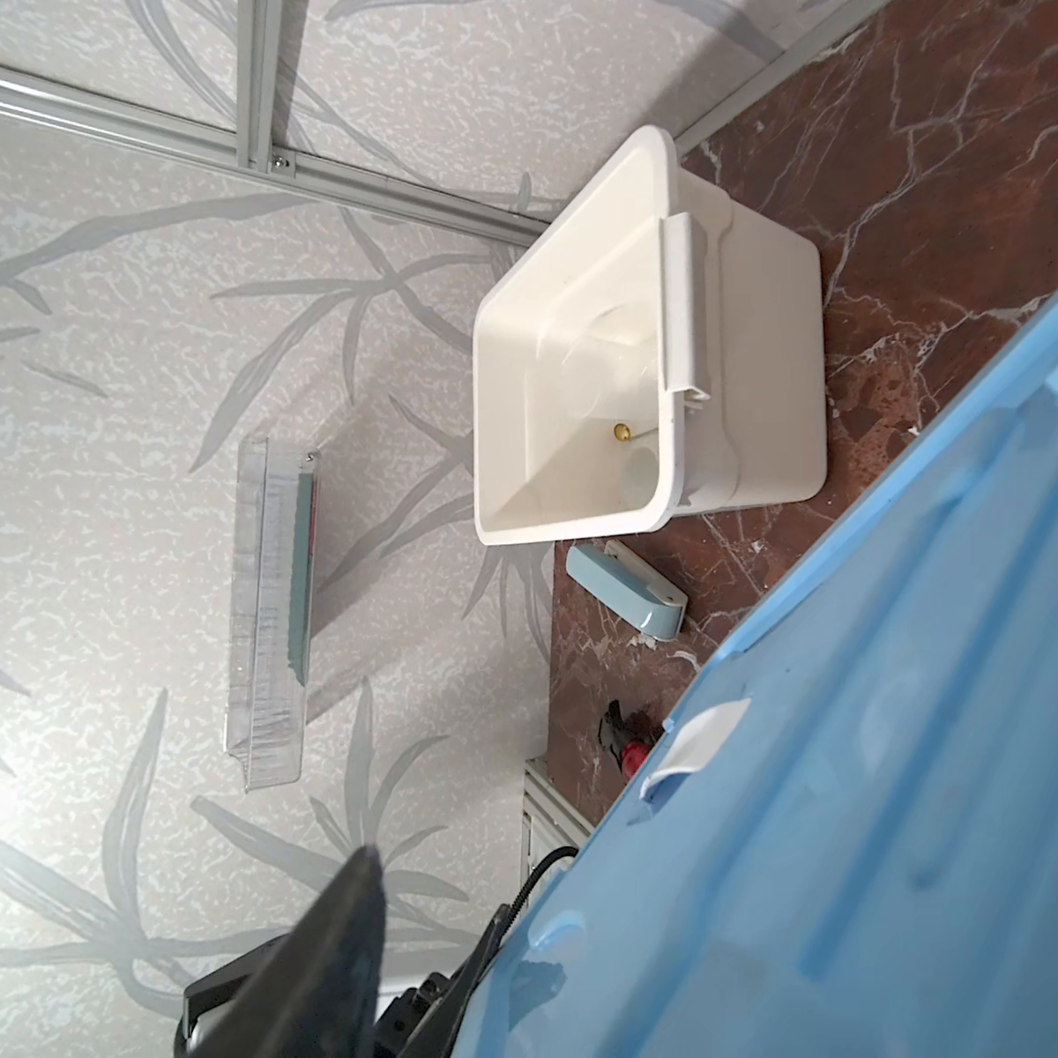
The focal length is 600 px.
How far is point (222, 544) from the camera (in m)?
0.71
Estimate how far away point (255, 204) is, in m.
0.70
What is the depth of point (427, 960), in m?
0.07
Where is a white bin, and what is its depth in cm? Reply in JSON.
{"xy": [622, 339], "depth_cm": 64.2}
